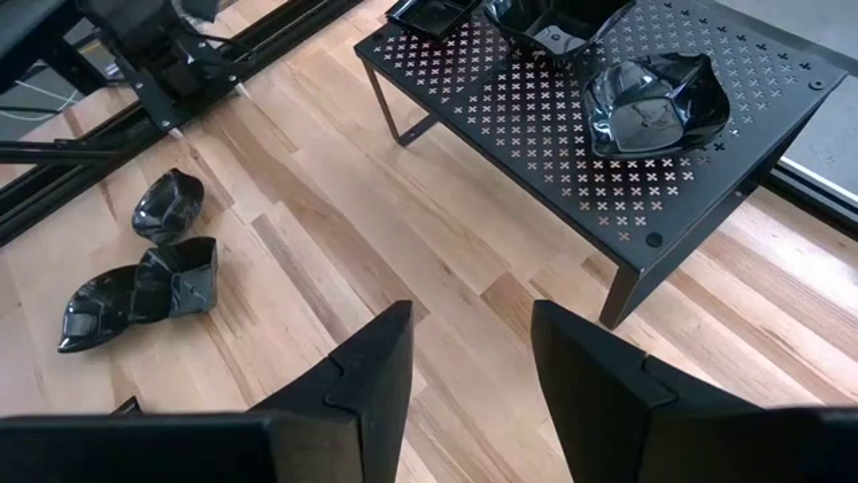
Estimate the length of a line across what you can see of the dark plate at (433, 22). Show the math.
Physical size ≈ 6.7 cm
Opposite edges: (389, 20), (464, 20)
Apparent size = 464 - 389 = 75 px
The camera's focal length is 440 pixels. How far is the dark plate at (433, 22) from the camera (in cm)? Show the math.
Depth = focal length · physical size / apparent size = 440 · 6.7 / 75 = 39.3 cm
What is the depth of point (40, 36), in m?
0.71
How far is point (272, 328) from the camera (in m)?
0.44
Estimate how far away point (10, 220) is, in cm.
55.1
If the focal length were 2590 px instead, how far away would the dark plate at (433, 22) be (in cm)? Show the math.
Depth = focal length · physical size / apparent size = 2590 · 6.7 / 75 = 231.4 cm
